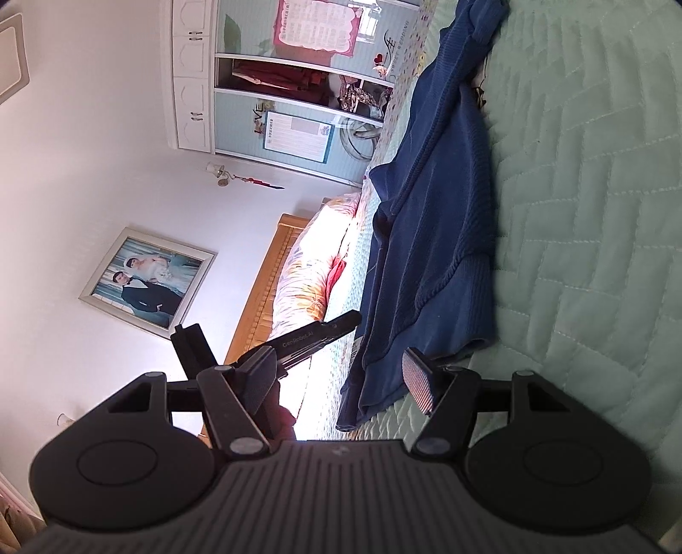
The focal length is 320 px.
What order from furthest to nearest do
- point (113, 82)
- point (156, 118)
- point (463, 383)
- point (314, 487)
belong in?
point (156, 118) > point (113, 82) > point (463, 383) > point (314, 487)

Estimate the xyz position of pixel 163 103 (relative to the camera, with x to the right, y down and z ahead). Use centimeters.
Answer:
(-172.0, -167.7, 233.5)

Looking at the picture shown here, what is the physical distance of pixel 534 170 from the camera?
100 millimetres

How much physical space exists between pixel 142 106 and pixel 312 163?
5.571 ft

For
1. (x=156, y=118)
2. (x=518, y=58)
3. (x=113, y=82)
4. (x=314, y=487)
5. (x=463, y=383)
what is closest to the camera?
(x=314, y=487)

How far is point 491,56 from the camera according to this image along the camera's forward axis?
155 mm

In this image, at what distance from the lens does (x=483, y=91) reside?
0.550ft

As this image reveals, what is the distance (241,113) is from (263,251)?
4.370ft

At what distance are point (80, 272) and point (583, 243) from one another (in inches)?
105.01

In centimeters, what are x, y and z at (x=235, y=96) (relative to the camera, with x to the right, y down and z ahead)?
(-94.3, -158.8, 232.3)

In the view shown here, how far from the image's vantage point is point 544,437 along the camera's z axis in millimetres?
50

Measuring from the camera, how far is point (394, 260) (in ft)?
1.028

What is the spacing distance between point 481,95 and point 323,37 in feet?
7.732

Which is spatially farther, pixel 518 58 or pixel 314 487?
pixel 518 58

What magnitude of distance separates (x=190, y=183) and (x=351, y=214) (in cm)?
165.2

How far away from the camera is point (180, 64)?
2040mm

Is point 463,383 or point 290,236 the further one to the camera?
point 290,236

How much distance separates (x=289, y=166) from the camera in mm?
2841

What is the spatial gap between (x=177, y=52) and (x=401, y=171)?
2.804 m

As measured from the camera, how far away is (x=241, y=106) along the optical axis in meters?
2.401

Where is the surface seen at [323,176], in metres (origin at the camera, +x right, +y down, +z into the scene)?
(-0.187, -0.966, 2.872)

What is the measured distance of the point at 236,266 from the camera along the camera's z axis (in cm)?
216.4

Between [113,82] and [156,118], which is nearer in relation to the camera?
[113,82]
